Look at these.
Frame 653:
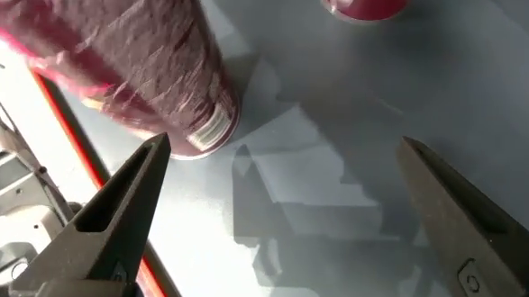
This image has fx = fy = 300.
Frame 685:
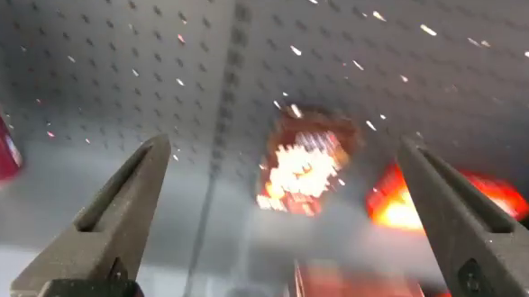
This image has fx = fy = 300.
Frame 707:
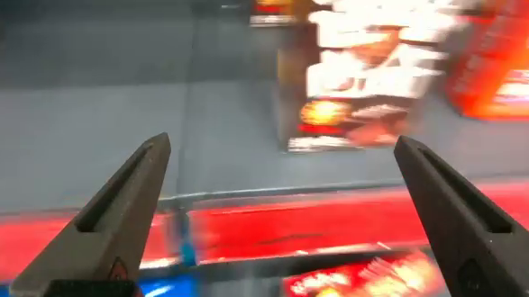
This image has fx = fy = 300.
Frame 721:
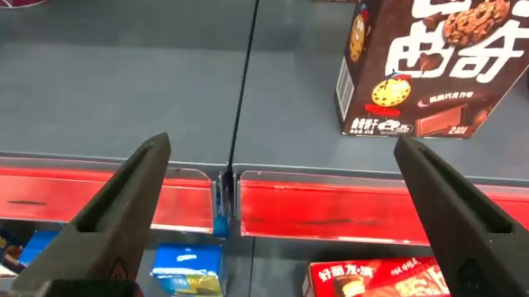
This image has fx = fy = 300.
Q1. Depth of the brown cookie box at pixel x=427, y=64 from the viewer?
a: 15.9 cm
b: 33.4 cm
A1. a

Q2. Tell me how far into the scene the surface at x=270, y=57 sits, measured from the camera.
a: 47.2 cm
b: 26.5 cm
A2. b

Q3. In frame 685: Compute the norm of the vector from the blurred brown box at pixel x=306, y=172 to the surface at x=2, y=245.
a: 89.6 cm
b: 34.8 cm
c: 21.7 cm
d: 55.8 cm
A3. b

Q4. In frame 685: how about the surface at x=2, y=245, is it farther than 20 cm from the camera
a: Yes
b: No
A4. a

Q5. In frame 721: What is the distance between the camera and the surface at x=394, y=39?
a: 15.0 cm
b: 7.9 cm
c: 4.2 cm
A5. a

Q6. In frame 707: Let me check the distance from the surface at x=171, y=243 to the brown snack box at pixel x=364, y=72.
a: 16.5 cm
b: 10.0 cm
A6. a

